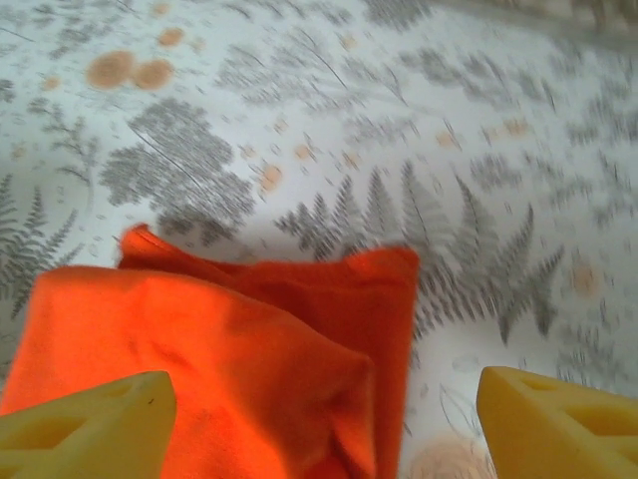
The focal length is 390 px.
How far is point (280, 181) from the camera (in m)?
0.246
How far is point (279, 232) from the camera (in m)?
0.233
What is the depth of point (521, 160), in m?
0.225
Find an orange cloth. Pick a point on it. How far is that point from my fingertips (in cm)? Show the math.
Where the fingertips would meet: at (326, 387), depth ≈ 9.3 cm
Orange cloth: at (284, 354), depth ≈ 14.1 cm
Forward = object depth − fingertip depth = 14.1 − 9.3 = 4.8 cm
Right of the fingertips ≈ -1.5 cm
Down from the fingertips ≈ 0.6 cm
Total distance = √(forward² + right² + down²) = √(4.8² + (-1.5)² + 0.6²) = 5.1 cm
